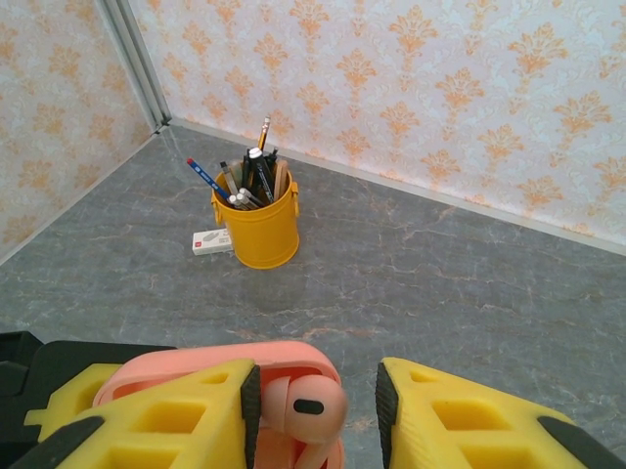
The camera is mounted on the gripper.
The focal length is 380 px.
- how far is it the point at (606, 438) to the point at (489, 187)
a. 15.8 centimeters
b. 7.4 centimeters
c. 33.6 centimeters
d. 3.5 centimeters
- c. 33.6 centimeters
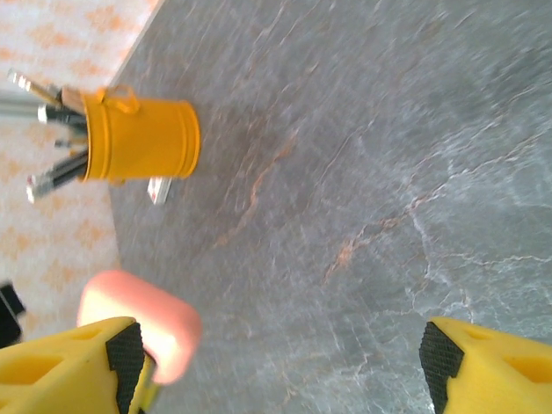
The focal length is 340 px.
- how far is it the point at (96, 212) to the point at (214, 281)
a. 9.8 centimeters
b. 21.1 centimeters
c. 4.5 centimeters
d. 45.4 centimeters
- d. 45.4 centimeters
